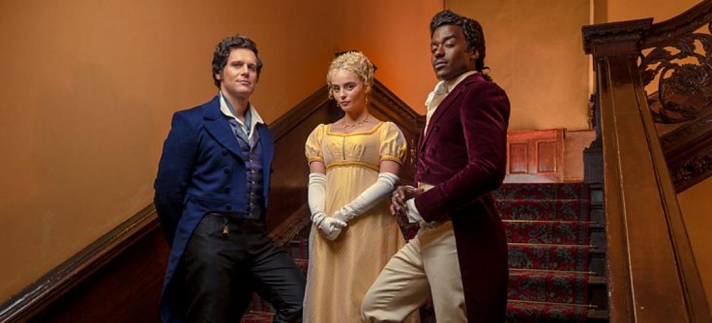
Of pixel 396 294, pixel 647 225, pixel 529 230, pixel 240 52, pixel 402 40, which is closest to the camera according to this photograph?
pixel 647 225

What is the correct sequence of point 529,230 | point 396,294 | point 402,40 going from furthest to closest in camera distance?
1. point 402,40
2. point 529,230
3. point 396,294

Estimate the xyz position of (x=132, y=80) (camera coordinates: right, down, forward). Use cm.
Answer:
(-109, -39, 326)

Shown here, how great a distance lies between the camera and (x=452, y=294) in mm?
2078

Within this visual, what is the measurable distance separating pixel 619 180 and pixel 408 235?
2.05 metres

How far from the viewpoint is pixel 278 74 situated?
455cm

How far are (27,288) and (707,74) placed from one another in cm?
387

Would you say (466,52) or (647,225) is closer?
(647,225)

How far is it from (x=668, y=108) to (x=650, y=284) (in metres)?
2.96

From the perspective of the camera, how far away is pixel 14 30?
2680 mm

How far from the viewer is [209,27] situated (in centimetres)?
386

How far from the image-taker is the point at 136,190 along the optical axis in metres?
3.30

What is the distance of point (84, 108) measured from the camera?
3008mm

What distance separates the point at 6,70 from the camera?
2643 millimetres

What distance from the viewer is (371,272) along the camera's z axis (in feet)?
9.52

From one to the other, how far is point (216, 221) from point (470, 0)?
7.66m

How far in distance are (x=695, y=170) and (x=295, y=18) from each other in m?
2.85

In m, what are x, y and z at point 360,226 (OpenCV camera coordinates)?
(0.02, 0.28, 2.93)

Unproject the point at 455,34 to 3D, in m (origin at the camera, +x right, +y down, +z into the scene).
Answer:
(0.33, -0.42, 2.20)

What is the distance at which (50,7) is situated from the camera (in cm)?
284

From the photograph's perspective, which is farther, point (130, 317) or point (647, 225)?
point (130, 317)

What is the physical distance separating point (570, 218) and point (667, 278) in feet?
9.00

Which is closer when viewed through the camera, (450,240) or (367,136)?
(450,240)
